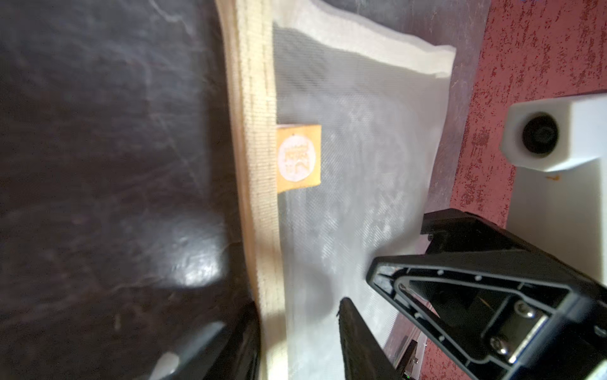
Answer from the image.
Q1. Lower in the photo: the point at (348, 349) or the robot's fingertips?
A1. The point at (348, 349).

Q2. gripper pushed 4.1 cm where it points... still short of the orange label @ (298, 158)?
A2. No.

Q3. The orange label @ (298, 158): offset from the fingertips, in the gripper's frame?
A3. 0.1 cm left, 6.0 cm up, 1.7 cm forward.

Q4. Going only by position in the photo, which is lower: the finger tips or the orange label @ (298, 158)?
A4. The finger tips.

